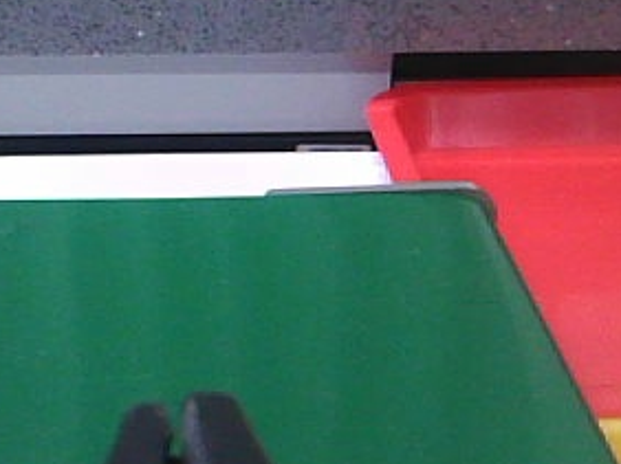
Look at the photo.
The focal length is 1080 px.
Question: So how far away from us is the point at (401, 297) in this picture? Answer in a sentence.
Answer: The point at (401, 297) appears at a camera distance of 33.2 cm.

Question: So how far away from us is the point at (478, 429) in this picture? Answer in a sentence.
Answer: The point at (478, 429) appears at a camera distance of 28.3 cm.

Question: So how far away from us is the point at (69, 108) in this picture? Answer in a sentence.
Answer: The point at (69, 108) appears at a camera distance of 55.2 cm.

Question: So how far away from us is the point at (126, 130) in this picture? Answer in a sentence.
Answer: The point at (126, 130) appears at a camera distance of 56.3 cm.

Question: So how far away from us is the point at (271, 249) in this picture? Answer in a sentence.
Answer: The point at (271, 249) appears at a camera distance of 35.3 cm.

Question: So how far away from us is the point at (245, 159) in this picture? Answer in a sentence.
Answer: The point at (245, 159) appears at a camera distance of 56.1 cm.

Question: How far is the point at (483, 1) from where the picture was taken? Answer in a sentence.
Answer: The point at (483, 1) lies at roughly 52.5 cm from the camera.

